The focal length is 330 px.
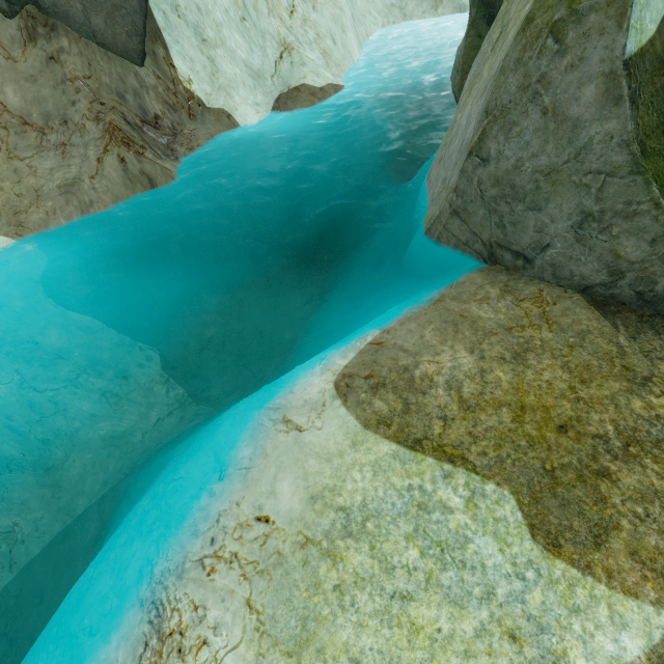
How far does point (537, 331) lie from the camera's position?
6652 mm

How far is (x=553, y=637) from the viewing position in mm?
3924

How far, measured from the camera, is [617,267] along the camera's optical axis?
21.2ft

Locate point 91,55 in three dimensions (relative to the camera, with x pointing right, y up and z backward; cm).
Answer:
(-916, 1055, -1266)

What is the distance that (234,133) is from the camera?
16.2m

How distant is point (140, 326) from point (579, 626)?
1438cm

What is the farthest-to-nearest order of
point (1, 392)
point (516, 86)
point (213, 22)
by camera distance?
point (213, 22) > point (1, 392) > point (516, 86)

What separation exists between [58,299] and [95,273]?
1537 mm

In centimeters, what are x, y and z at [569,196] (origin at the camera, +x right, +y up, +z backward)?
(447, 255, -626)

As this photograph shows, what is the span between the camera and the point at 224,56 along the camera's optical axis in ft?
52.4

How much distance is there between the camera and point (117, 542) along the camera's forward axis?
6043 millimetres

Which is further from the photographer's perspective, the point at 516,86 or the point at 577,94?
the point at 516,86

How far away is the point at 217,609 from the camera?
14.8ft

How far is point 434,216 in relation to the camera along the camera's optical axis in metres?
8.96

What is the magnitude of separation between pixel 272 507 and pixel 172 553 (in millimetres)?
1744

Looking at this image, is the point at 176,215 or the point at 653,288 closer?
the point at 653,288

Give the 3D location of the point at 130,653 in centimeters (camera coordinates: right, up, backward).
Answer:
(-271, -431, -446)

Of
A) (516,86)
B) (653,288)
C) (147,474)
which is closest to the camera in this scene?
(516,86)

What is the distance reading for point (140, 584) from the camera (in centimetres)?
513

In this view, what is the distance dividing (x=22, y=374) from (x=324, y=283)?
11175mm

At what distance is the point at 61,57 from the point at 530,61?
52.7 feet

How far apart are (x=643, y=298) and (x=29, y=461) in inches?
663

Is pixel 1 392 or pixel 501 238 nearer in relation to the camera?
pixel 501 238
